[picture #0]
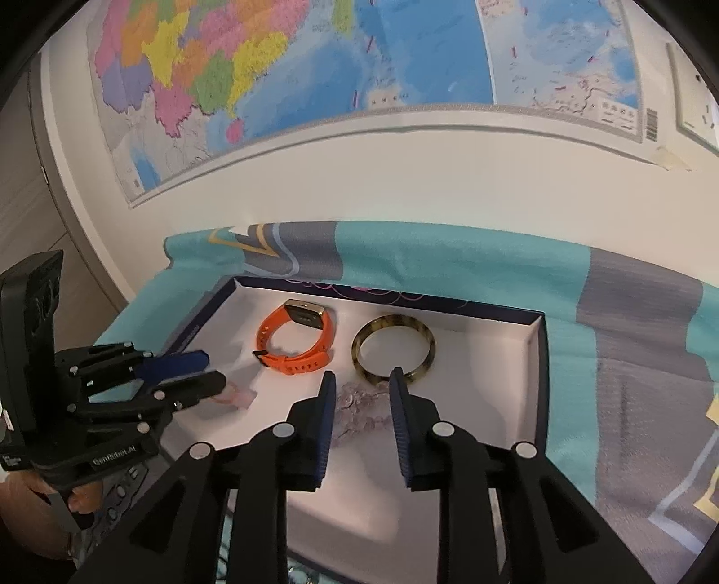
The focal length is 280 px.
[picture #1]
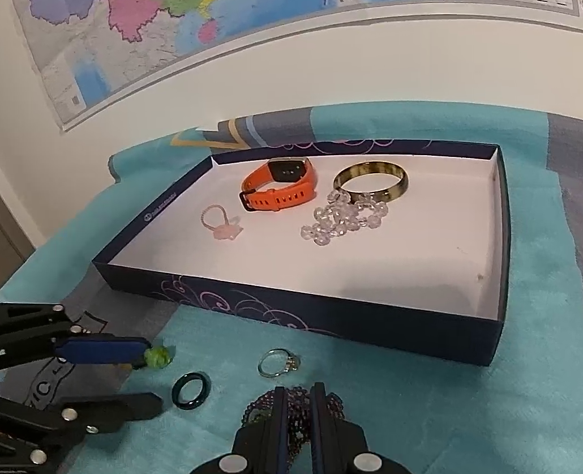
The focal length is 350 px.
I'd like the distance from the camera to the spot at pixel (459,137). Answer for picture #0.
18.1 centimetres
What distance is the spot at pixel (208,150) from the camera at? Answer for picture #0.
28.5 centimetres
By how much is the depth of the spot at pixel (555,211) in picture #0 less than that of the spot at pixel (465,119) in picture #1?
11.6 centimetres
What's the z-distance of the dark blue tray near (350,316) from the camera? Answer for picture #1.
15.2 centimetres
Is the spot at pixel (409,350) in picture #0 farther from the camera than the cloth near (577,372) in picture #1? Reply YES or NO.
YES
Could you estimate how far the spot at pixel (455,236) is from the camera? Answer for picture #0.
23.2 centimetres
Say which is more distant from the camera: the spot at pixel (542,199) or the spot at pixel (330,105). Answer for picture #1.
the spot at pixel (330,105)
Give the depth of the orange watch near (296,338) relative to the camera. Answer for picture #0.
23.2 centimetres
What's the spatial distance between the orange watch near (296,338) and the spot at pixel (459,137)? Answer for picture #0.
21.9 centimetres
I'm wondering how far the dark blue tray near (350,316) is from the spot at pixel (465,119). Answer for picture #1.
25.6 centimetres
